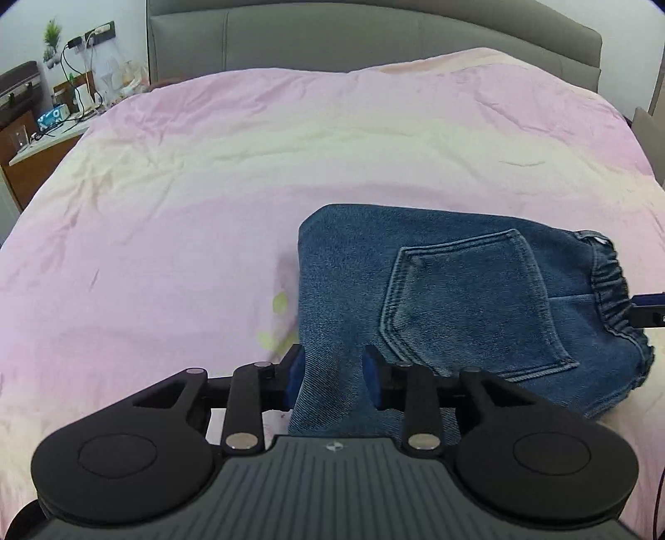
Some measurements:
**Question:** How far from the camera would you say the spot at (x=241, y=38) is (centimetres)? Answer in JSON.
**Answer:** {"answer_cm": 71.7}

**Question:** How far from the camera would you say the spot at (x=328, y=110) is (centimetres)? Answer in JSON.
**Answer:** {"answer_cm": 49.7}

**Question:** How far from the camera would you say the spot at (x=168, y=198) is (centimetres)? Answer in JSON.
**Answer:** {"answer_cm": 33.7}

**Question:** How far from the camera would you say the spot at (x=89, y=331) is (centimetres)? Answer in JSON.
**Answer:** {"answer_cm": 21.2}

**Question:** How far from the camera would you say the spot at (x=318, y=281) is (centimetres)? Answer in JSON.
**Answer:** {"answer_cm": 22.5}

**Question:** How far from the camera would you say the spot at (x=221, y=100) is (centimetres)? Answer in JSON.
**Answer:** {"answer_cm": 50.1}

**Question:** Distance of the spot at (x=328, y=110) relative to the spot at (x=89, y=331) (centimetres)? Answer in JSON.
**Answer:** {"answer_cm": 49.6}

